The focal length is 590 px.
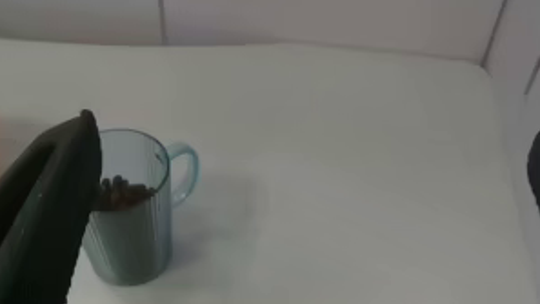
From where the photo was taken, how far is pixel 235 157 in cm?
59.7

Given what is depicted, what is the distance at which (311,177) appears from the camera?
580 millimetres

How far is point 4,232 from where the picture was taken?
0.298 ft

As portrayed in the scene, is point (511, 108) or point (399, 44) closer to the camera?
point (511, 108)

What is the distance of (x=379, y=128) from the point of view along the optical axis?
642mm

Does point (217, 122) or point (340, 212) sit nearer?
point (340, 212)

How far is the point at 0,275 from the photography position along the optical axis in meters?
0.08

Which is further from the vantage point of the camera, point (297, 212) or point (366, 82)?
point (366, 82)

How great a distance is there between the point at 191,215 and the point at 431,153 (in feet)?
0.85

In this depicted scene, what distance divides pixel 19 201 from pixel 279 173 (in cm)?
49.0

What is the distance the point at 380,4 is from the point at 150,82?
281mm

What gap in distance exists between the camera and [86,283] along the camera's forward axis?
0.48m

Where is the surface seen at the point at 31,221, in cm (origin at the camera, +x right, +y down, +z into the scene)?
(-3.7, 1.1, 9.0)

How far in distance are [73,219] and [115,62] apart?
636 mm

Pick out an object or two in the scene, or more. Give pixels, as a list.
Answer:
- solid [122,192]

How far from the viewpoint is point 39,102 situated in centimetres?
64.7

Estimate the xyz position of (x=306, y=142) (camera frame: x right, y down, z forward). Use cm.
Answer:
(3.8, -0.9, 61.9)

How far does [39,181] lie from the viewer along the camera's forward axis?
0.10m
